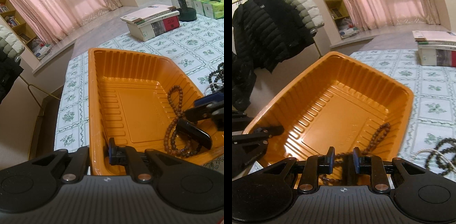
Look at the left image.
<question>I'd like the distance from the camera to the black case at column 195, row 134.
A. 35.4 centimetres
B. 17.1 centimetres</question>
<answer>B</answer>
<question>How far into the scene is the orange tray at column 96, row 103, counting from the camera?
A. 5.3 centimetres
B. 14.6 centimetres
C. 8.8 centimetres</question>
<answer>B</answer>
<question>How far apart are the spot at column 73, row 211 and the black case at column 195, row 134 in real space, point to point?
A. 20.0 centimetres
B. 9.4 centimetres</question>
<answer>A</answer>
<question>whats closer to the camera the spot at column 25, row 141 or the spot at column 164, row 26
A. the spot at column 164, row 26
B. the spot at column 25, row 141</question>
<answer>A</answer>
